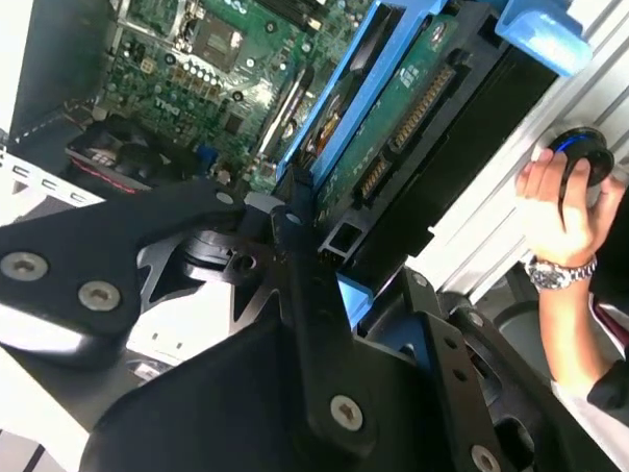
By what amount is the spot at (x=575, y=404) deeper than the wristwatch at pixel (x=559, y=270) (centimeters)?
17.7 cm
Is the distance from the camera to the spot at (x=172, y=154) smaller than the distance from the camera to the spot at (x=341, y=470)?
No
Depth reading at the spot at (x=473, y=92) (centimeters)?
9.9 cm
